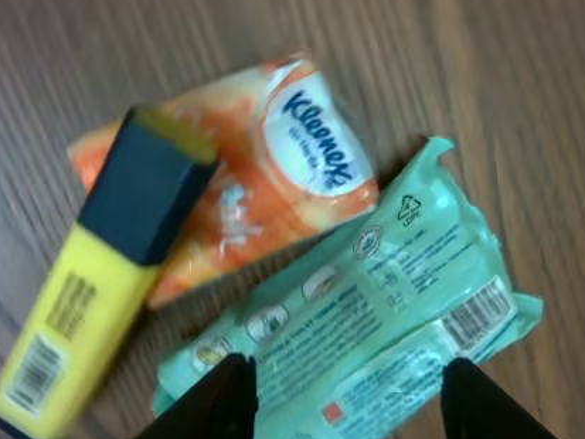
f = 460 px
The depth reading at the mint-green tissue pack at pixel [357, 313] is 14.4 cm.
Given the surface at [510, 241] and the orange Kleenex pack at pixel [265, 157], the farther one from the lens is the surface at [510, 241].
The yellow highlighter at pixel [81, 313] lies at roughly 13.1 cm from the camera.
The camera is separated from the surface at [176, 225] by 12.1 cm.
